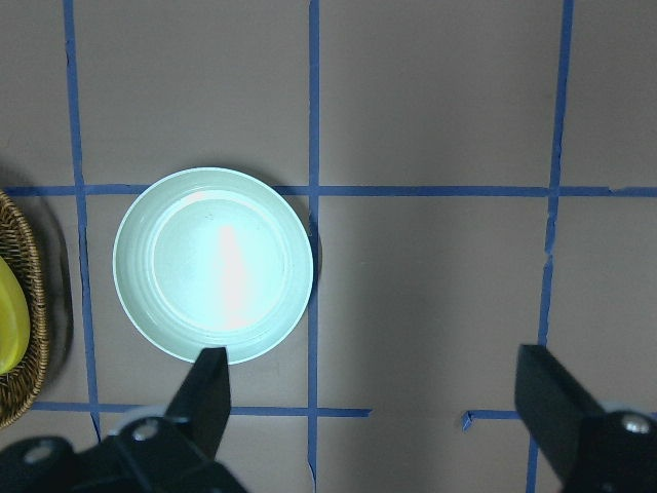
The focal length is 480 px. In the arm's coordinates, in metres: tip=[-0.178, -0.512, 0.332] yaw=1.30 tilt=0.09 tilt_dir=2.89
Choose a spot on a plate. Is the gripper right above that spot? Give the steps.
Plate: pixel (213, 257)
Where the gripper would land: (356, 246)
Gap right in the image ~ -0.147 m
Gap up in the image ~ -0.009 m
Image right, in the arm's axes = (cos(yaw), sin(yaw)) = (cos(1.30), sin(1.30)) = (0.267, 0.964)
Image up, in the arm's axes = (-sin(yaw), cos(yaw)) = (-0.964, 0.267)
Move = gap right * image right + gap up * image up = -0.147 * (0.267, 0.964) + (-0.009) * (-0.964, 0.267) = (-0.031, -0.144) m
New position = tip + move = (-0.178, -0.512) + (-0.031, -0.144) = (-0.209, -0.656) m
Length of the move = sqrt((-0.031)**2 + (-0.144)**2) = 0.147 m
Lined up (within 0.02 m)? 0.147 >= 0.02, so no
